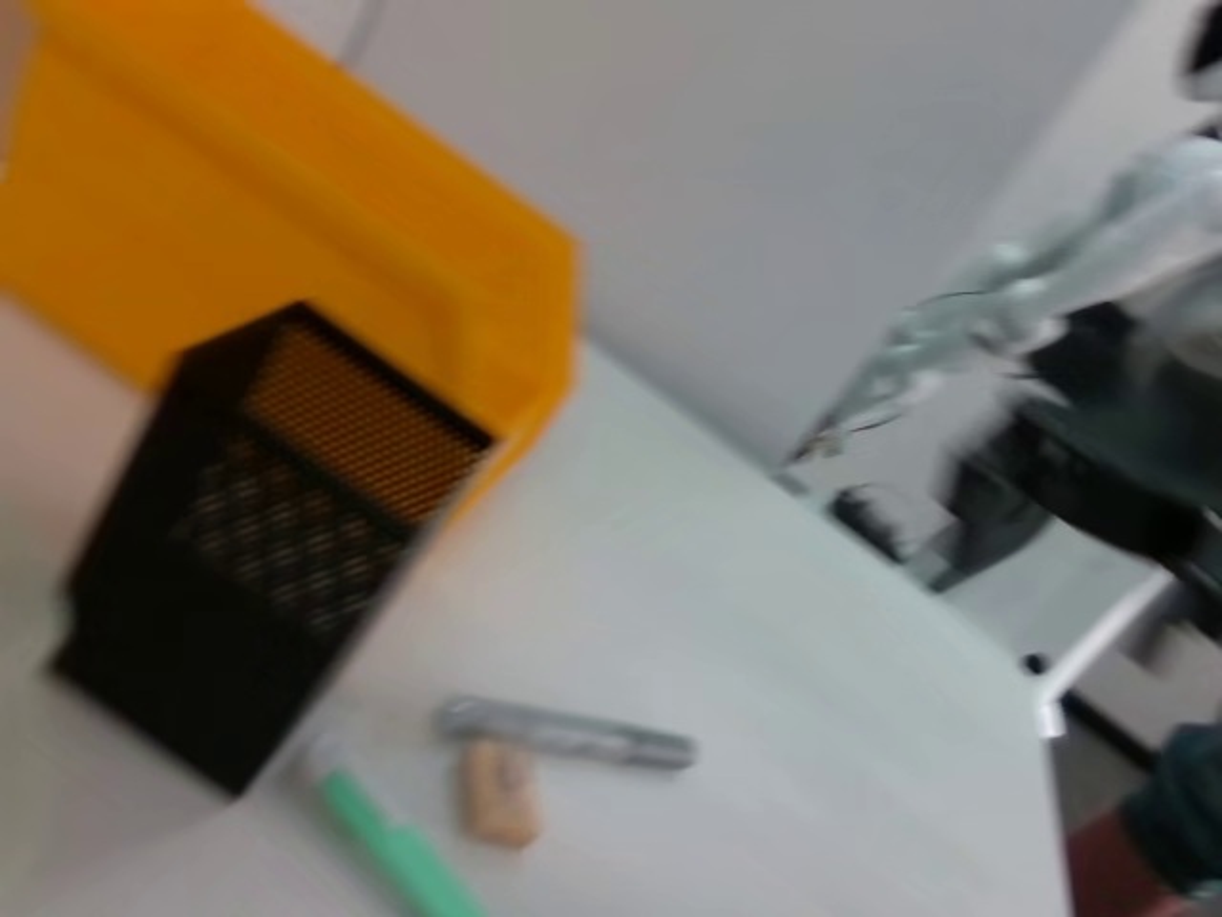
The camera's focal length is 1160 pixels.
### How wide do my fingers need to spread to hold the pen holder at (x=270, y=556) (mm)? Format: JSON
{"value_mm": 70}

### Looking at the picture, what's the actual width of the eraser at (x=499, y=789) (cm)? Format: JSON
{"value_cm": 2.5}

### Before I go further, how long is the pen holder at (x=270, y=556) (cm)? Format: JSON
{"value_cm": 12.2}

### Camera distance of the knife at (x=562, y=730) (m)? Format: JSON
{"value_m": 0.416}

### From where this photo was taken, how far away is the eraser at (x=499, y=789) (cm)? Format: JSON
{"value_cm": 37.4}

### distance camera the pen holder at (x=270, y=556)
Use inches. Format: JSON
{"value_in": 11.5}

